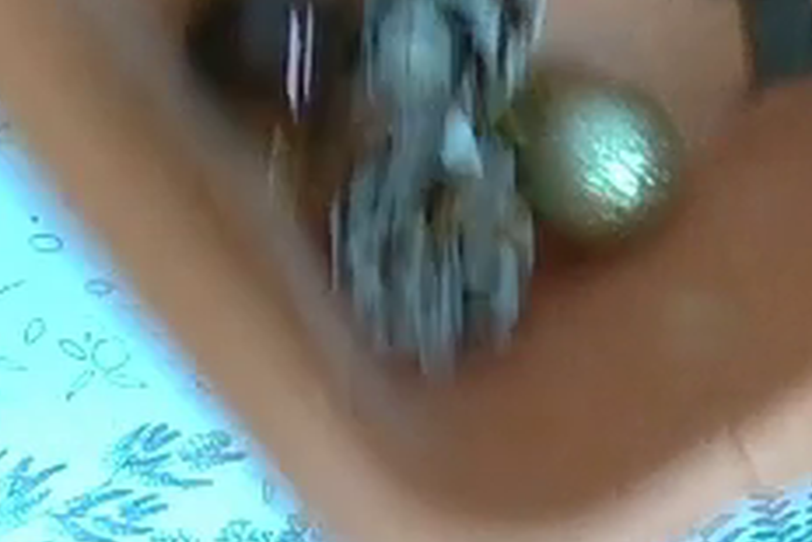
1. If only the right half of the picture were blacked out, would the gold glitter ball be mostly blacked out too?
Yes
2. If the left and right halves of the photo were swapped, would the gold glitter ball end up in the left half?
Yes
